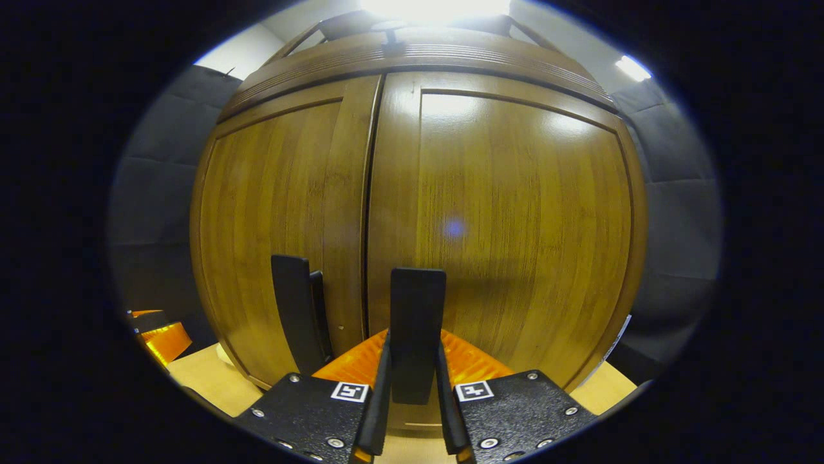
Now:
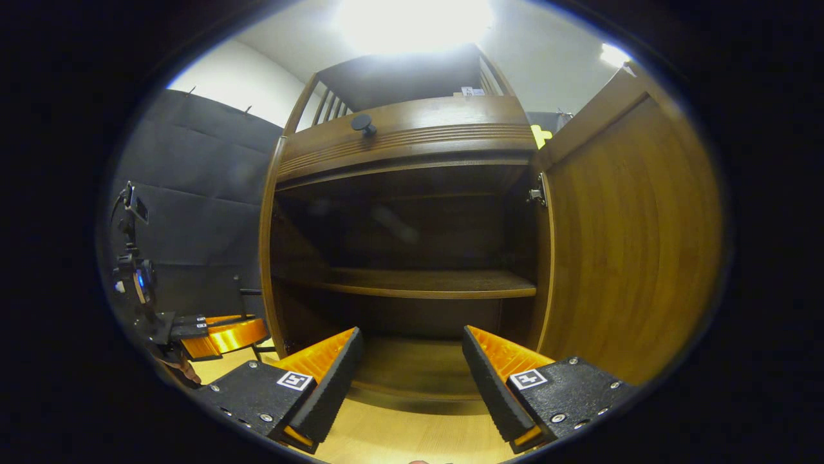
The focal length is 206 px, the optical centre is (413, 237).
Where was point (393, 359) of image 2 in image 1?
hidden
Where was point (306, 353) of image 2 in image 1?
on the gripper
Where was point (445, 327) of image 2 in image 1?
hidden
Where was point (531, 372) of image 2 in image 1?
on the gripper
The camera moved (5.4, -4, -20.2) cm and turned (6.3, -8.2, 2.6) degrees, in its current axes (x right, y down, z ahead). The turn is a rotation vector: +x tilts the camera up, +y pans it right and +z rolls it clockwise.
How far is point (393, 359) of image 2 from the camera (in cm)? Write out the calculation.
Same point in image 1: hidden, so can't triangulate
Depth ≈ 47.5 cm
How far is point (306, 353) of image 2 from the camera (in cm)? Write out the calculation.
Same point in image 1: it moves with the camera, so can't triangulate
Depth ≈ 9.5 cm
